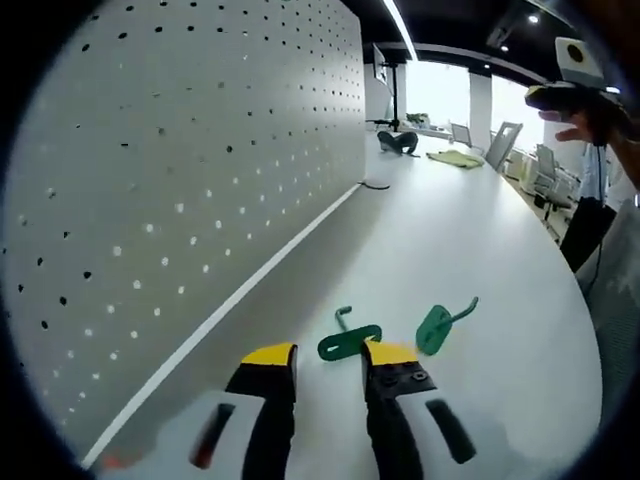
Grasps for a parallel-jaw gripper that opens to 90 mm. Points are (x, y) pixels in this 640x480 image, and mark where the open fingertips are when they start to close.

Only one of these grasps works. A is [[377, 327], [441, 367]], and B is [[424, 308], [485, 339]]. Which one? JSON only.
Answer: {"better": "B", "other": "slips"}

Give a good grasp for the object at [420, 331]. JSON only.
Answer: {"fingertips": [[411, 295], [478, 348]]}

